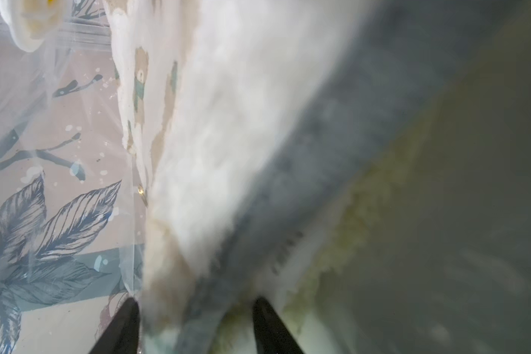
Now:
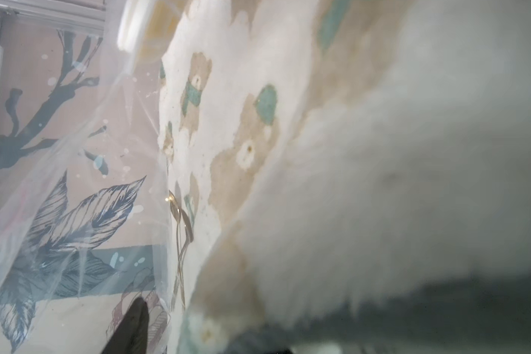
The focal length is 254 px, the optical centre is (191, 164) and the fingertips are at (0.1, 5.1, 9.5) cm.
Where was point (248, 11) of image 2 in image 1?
out of view
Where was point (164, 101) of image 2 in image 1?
[122, 102]
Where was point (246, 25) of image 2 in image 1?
[159, 10]
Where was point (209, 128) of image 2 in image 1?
[149, 117]
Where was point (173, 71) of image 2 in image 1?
[124, 70]
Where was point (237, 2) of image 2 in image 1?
out of view
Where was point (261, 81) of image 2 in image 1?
[171, 60]
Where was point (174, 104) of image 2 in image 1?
[129, 102]
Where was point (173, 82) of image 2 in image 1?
[126, 81]
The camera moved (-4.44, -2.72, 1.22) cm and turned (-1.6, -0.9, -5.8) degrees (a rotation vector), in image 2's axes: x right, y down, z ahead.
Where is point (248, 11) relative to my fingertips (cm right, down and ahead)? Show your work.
In image 1: out of view, so can't triangulate
Depth by eye: about 14.5 cm
Right of the camera: about 3.3 cm
Down from the camera: about -8.1 cm
Offset = (right, down, depth) - fingertips = (3.3, -8.1, 14.5) - (0.1, 5.1, 9.5) = (3.2, -13.2, 5.0) cm
Between the fingers? no
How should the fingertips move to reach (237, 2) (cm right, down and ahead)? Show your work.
In image 1: out of view, so can't triangulate
Depth by eye: about 15.6 cm
Right of the camera: about 2.8 cm
Down from the camera: about -9.3 cm
Offset = (right, down, depth) - fingertips = (2.8, -9.3, 15.6) - (0.1, 5.1, 9.5) = (2.7, -14.4, 6.1) cm
Between the fingers? no
